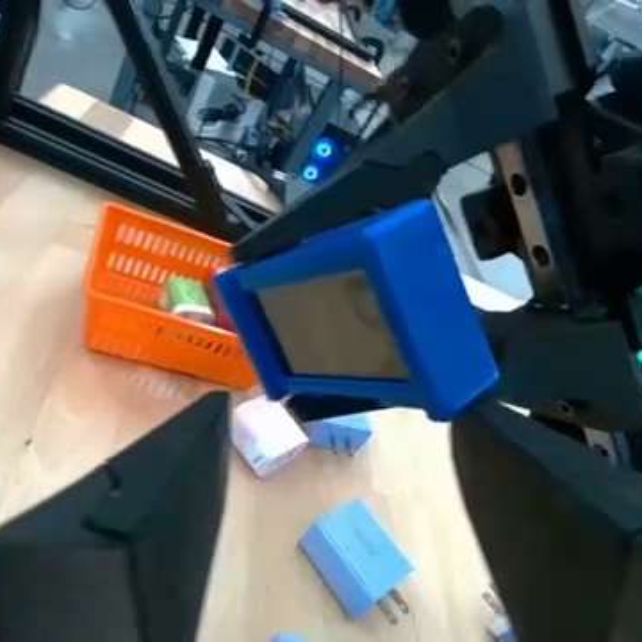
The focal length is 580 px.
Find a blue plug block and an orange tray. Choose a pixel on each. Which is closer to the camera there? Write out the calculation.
Blue plug block: at (355, 555), depth ≈ 34.0 cm
Orange tray: at (148, 250), depth ≈ 45.9 cm
Comparison: 34.0 < 45.9
Answer: blue plug block
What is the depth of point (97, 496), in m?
0.066
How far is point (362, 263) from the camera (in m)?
0.106
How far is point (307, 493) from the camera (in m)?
0.394
